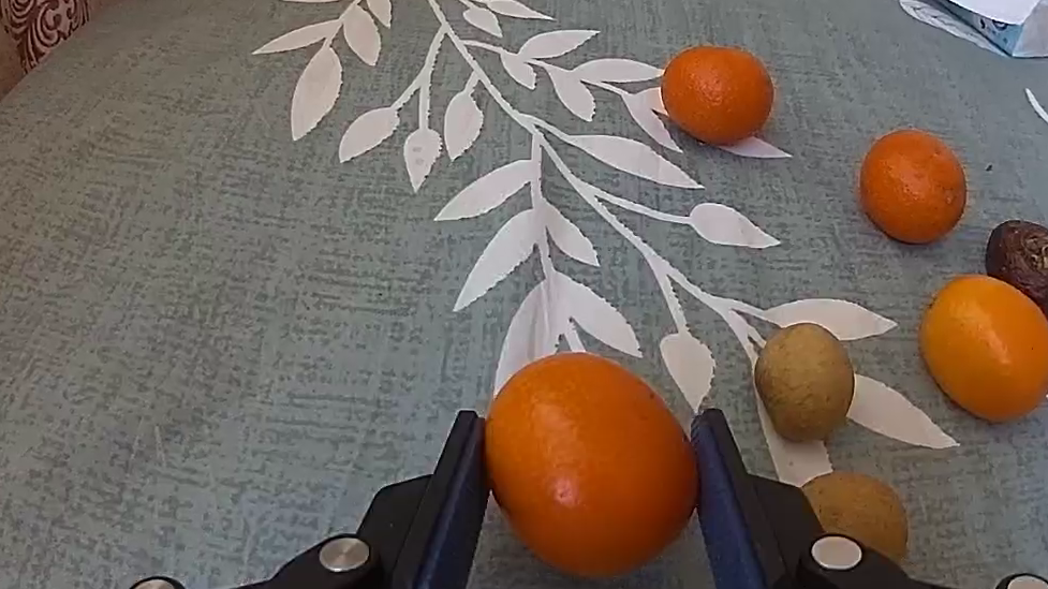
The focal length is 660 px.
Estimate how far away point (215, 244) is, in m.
0.173
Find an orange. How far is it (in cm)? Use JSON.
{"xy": [593, 473], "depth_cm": 10.0}
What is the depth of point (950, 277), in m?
0.206
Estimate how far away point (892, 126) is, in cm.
26.5
